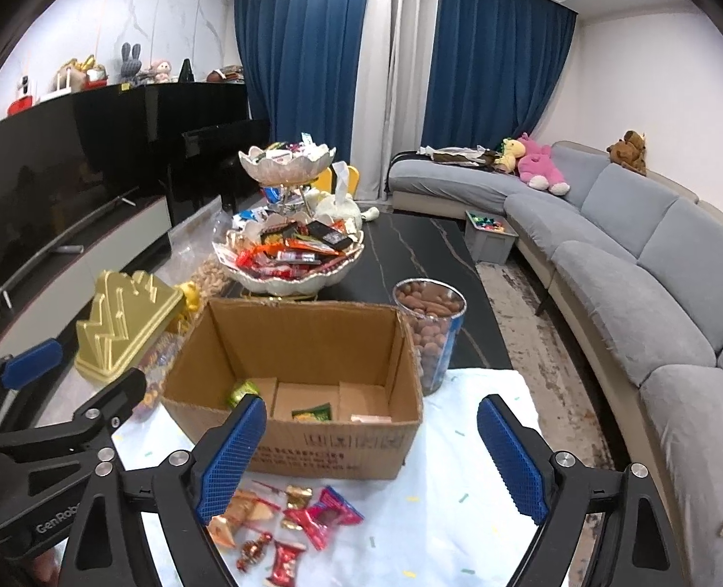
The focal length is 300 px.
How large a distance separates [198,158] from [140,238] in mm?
609

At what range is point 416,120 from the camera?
86.65 inches

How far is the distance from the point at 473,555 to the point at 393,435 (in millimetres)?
195

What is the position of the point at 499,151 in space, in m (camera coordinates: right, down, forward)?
(1.178, -1.255, 2.180)

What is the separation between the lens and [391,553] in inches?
8.74

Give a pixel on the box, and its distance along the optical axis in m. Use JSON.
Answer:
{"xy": [299, 395], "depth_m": 0.389}

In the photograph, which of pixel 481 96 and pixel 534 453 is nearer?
pixel 534 453

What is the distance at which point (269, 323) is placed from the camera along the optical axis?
33.8cm

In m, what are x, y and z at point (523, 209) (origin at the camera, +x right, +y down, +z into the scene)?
(0.858, -0.462, 1.386)

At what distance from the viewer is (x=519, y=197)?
4.965ft

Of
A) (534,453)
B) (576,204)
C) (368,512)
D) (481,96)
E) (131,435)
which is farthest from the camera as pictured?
(481,96)

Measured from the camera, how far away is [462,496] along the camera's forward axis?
0.911 feet

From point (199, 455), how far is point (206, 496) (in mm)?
15

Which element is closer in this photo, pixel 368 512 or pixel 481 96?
pixel 368 512

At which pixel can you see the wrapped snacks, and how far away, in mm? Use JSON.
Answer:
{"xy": [290, 524], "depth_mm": 243}

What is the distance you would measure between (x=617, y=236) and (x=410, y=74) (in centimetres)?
196.3

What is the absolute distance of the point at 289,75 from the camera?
196.2cm

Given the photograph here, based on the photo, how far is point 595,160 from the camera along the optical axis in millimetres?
1469

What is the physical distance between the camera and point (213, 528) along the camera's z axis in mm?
201
